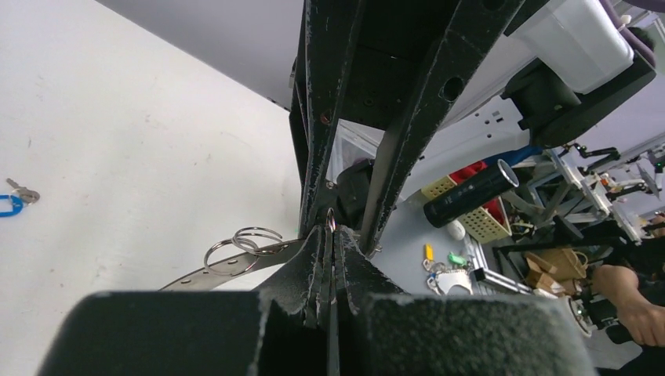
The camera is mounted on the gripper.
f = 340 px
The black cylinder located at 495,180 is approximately 7 cm in width.
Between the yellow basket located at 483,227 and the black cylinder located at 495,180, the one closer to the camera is the black cylinder.
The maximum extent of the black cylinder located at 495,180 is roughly 21 cm.
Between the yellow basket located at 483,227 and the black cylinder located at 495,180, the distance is 22 cm.
